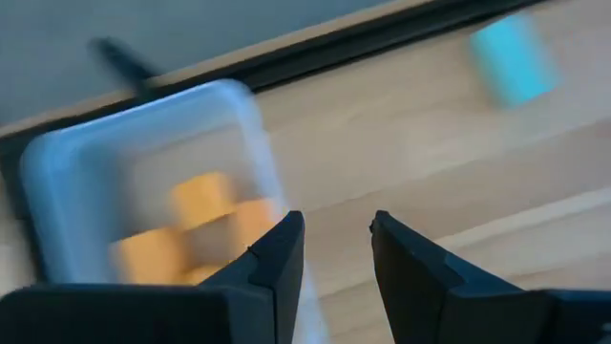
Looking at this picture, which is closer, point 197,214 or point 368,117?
point 197,214

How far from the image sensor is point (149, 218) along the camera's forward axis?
232 mm

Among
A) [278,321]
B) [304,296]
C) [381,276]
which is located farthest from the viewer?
[304,296]

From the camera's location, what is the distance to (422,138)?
233mm

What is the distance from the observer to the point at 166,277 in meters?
0.201

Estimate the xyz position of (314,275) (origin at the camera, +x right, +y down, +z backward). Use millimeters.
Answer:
(5, 73, -226)

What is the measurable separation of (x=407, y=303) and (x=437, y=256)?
14mm

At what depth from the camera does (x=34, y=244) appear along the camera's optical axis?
0.706 ft

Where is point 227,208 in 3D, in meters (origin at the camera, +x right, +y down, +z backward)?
(-0.055, 0.022, -0.210)

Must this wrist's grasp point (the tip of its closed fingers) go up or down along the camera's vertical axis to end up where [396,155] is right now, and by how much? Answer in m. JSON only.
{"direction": "up", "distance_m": 0.034}

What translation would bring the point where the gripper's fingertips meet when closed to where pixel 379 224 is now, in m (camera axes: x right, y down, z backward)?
(0.012, -0.004, 0.014)

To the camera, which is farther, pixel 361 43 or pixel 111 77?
pixel 111 77

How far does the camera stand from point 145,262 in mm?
201

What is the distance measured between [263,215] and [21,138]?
0.196m

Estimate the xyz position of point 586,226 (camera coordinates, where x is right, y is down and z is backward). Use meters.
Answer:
(0.204, 0.038, -0.225)

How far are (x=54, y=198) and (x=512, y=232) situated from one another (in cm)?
30.7

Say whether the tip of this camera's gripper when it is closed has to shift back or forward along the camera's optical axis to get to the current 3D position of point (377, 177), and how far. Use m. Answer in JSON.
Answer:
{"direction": "forward", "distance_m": 0.122}

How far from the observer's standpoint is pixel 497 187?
229mm

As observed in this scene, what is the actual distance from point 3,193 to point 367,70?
0.286 m

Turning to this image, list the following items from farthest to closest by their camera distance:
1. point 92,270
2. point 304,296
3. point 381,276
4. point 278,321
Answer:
point 304,296, point 92,270, point 381,276, point 278,321

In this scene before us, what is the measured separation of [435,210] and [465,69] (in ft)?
0.366

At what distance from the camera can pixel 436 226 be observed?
8.95 inches

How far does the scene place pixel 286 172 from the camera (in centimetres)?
23.3

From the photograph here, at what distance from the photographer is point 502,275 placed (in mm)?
223

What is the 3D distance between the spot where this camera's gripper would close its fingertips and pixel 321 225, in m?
0.121

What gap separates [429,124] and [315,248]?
12.7 cm
